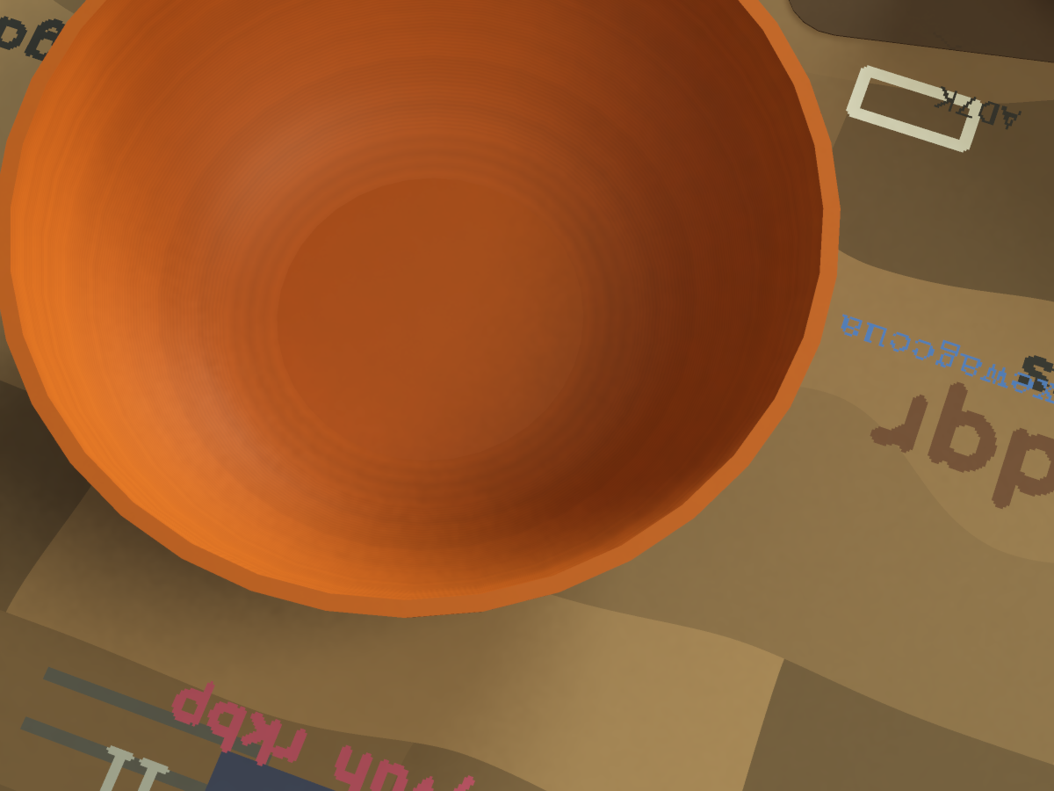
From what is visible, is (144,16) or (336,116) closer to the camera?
(144,16)

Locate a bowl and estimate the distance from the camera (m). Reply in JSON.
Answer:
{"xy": [415, 280], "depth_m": 0.451}

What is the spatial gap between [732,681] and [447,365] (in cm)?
8.2

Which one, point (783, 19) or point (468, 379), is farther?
point (783, 19)

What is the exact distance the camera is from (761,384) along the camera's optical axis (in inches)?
15.95

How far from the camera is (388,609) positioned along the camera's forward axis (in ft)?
1.238

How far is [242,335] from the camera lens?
17.58 inches

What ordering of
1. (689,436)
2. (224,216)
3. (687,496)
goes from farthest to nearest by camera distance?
(224,216), (689,436), (687,496)

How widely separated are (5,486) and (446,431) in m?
0.085

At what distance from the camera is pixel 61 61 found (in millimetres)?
415

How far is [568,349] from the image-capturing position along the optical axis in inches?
17.55

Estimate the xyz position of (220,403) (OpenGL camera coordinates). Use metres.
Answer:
(-0.058, -0.002, -0.437)

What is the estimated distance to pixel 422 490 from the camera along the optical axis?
435 mm

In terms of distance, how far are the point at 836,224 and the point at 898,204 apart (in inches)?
2.49

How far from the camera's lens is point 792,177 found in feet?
1.366

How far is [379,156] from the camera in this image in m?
0.460

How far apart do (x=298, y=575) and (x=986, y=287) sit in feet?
0.496

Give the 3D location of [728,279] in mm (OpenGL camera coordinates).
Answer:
(38, 22, -432)
